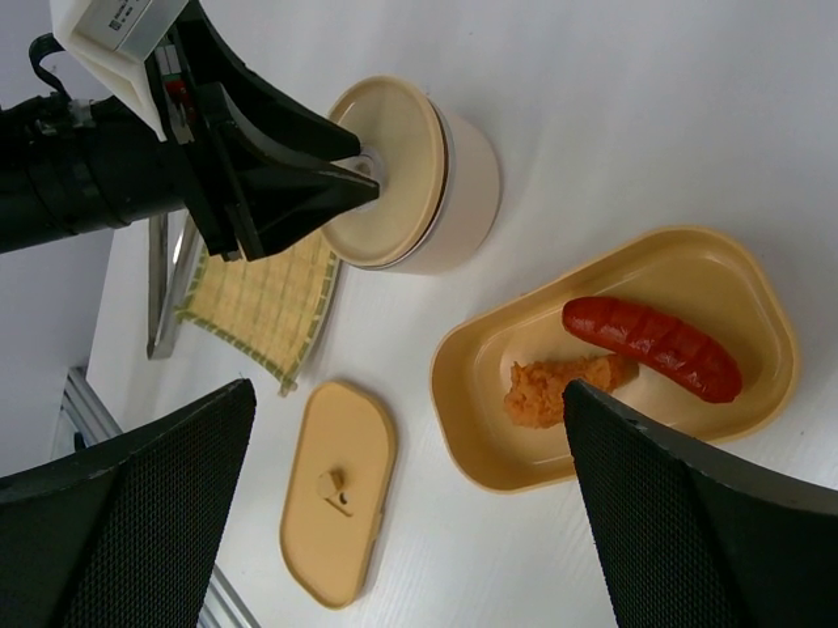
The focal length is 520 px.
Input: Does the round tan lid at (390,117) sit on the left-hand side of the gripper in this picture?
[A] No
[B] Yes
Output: [B] Yes
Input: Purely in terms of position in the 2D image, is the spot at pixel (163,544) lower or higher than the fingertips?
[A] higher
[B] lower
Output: [B] lower
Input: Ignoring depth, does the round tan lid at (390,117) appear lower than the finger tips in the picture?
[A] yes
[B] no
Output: [B] no
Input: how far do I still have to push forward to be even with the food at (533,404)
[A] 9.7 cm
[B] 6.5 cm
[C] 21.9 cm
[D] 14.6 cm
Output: [B] 6.5 cm
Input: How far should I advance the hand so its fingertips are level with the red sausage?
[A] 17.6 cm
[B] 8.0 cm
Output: [B] 8.0 cm
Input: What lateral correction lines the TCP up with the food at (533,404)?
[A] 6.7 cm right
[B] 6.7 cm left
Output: [A] 6.7 cm right
